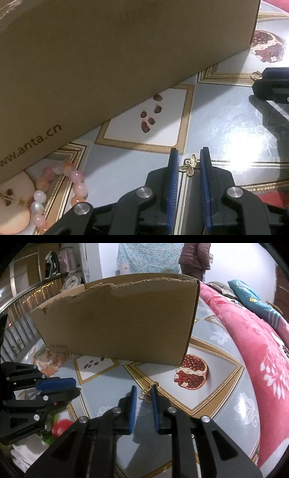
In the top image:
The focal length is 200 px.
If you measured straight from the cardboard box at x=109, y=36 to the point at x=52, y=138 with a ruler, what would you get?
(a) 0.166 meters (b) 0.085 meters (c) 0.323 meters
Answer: b
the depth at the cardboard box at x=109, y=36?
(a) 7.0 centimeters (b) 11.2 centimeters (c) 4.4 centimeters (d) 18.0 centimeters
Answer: b
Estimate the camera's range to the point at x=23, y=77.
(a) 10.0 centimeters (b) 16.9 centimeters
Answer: a
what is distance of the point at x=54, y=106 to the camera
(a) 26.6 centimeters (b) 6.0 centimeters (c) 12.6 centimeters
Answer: c
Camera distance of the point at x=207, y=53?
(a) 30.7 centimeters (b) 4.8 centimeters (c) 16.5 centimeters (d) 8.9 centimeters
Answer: c
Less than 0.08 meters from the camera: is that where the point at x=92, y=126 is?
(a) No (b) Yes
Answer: a
